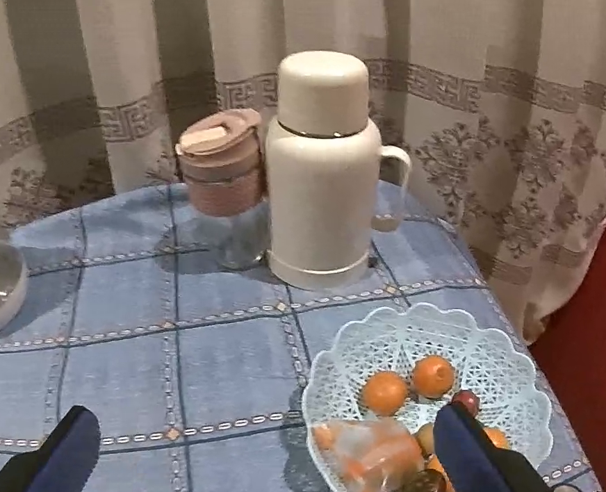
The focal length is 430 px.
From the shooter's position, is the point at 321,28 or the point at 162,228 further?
the point at 162,228

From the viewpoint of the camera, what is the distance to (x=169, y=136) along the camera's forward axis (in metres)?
0.58

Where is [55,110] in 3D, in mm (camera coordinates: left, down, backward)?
(350, -204, -521)

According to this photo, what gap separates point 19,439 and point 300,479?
0.28 meters

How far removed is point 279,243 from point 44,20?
0.44m

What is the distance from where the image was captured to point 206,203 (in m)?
0.43

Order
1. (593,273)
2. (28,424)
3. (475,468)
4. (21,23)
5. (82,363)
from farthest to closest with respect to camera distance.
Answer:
(593,273) > (21,23) > (82,363) > (28,424) > (475,468)

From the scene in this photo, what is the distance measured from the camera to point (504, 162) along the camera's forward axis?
2.458ft

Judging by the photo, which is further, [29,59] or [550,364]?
[550,364]

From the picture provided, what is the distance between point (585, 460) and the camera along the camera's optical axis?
31.8 cm

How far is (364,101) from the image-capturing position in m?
0.39

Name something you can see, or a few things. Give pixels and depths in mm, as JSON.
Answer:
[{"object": "pink cup", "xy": [217, 169], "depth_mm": 404}, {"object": "white thermos", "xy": [322, 169], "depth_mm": 395}]

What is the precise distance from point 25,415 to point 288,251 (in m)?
0.33

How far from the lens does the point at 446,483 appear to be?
0.28 m

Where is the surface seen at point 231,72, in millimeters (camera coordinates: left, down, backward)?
(86, -221, -506)

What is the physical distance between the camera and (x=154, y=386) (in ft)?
1.24

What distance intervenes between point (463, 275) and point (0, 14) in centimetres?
70.1

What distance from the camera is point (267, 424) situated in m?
0.35
